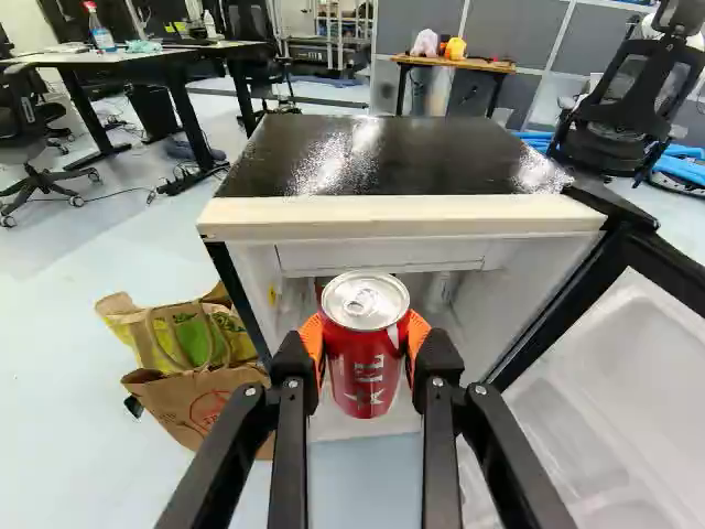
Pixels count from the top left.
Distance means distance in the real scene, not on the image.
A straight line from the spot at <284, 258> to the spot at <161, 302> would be 112.7 cm long.
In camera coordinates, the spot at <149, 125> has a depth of 263.0 cm.
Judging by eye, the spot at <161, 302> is 117.0 cm from the camera.
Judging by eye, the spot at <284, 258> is 38.0 cm from the camera.
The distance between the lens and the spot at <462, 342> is 62.0 cm.
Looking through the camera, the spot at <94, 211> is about 168.6 cm away.
